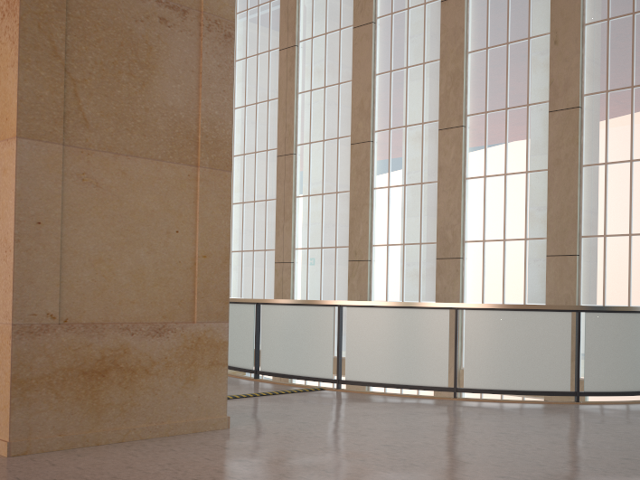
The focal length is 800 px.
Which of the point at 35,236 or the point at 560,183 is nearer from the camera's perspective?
the point at 35,236

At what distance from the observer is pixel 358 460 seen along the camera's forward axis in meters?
8.81

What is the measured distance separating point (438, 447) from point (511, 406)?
4367 millimetres

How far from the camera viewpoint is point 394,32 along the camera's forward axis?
23465mm

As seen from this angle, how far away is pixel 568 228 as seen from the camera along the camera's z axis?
18.9m

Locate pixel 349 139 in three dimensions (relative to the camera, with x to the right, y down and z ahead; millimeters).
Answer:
(895, -3028, 24469)

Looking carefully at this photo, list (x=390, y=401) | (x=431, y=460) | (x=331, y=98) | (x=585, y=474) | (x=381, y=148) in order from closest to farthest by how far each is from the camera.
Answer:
1. (x=585, y=474)
2. (x=431, y=460)
3. (x=390, y=401)
4. (x=381, y=148)
5. (x=331, y=98)

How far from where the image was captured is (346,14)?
81.7 feet

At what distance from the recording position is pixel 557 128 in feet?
63.5

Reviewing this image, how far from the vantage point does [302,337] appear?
16312mm

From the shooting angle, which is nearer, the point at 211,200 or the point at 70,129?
the point at 70,129

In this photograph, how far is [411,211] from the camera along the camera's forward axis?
22.6m

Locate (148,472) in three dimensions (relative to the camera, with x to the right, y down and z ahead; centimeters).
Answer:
(-175, 237, 806)

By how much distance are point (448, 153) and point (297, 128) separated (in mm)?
6266

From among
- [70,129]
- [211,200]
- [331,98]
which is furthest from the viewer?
[331,98]

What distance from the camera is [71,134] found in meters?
9.49

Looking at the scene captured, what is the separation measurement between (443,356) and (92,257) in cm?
737

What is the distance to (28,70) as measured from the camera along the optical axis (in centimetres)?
912

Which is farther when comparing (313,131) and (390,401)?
(313,131)

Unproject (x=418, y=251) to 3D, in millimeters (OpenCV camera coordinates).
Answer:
(2760, 333, 22265)

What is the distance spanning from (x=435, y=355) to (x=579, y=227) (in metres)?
6.27

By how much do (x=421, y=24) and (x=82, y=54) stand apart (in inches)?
583

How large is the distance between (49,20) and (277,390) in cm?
850
